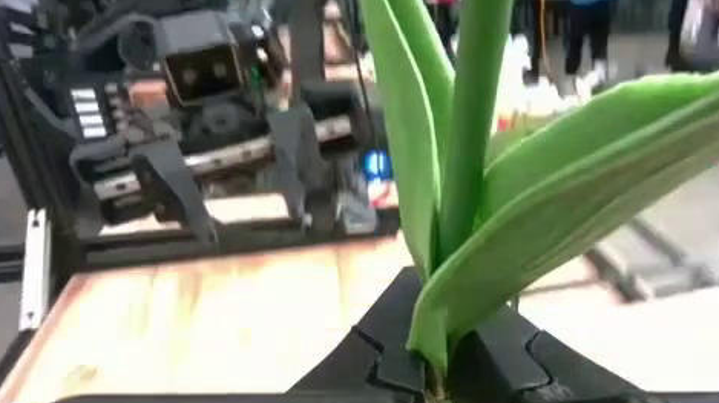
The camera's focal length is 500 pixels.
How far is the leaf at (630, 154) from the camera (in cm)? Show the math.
Actual span ≈ 1.7 cm
Edge pixels: (592, 100), (660, 196)
Apparent span = √((660 - 592)² + (196 - 100)²) = 118 px
Distance = focal length · actual span / apparent span = 500 · 1.7 / 118 = 7.2 cm
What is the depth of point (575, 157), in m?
0.07
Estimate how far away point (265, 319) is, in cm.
61.3
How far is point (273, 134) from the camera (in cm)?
31.3
